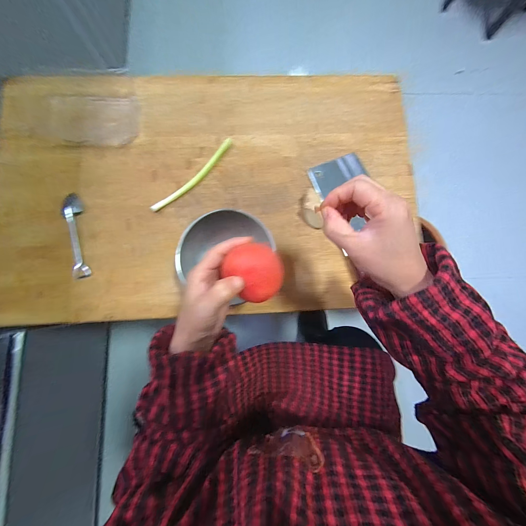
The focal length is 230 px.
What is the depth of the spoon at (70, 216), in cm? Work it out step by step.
Edges: (70, 193), (81, 278)
True size parallel to the image plane: about 14.4 cm
Size in the image = sqrt((81 - 70)^2 + (278 - 193)^2) = 86 px
Distance = focal length * true size / size in the image = 230 * 14.4 / 86 = 38.5 cm
